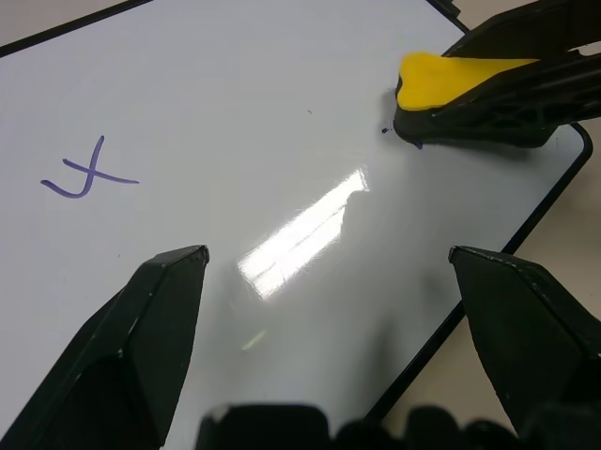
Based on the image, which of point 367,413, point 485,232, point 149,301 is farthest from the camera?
point 485,232

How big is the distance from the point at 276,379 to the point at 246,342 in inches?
0.60

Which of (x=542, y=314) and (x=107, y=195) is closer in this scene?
(x=542, y=314)

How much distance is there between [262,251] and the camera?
13.8 centimetres

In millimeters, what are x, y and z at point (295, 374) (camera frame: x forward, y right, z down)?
(120, -2, 48)

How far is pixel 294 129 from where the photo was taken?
0.16m

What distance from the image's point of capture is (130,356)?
61mm

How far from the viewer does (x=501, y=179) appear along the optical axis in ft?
0.54

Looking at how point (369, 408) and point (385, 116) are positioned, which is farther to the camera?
point (385, 116)

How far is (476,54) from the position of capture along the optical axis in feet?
0.50

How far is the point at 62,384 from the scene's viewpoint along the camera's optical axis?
5.6 centimetres

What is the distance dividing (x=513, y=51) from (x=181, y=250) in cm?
15.0

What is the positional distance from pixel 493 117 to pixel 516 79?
16 millimetres

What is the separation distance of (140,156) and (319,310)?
94 millimetres

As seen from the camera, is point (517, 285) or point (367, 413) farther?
point (367, 413)

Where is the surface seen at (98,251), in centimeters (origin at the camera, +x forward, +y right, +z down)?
(13.2, -7.2, 0.9)

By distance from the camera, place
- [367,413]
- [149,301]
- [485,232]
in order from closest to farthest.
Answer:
[149,301] → [367,413] → [485,232]

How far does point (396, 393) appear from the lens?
12.1 cm

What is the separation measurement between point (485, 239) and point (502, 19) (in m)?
0.09

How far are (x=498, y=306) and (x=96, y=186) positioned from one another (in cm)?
14.1

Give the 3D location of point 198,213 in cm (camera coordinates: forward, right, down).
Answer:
(14.1, -3.9, -0.5)

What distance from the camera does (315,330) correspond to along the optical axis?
0.416 feet

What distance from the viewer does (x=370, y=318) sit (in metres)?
0.13
